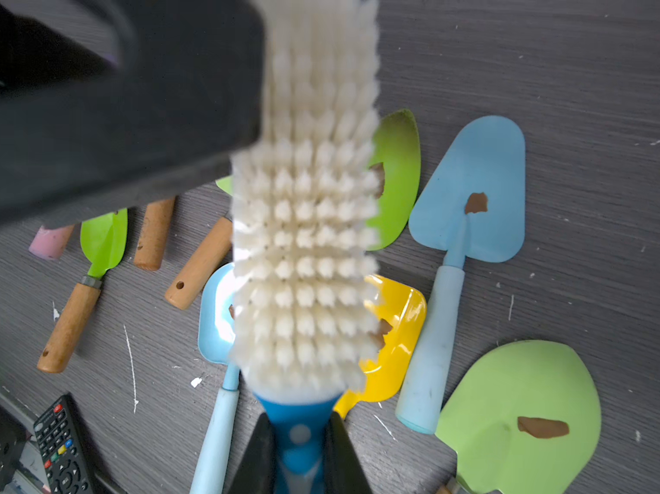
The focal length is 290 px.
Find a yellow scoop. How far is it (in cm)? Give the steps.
Pixel: (400, 307)
Endpoints: (369, 402), (399, 283)
Size in pixels = sqrt((399 - 369)**2 + (402 - 283)**2) = 123 px
Actual size ~ 8.4 cm
Distance = focal length * actual size / size in pixels = 290 * 8.4 / 123 = 19.8 cm
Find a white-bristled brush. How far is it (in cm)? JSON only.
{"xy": [325, 70], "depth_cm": 5.8}
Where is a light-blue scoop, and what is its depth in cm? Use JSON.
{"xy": [215, 334], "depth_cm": 25.1}
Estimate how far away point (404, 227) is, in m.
0.22
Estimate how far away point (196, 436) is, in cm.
25.5
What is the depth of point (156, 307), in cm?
28.3
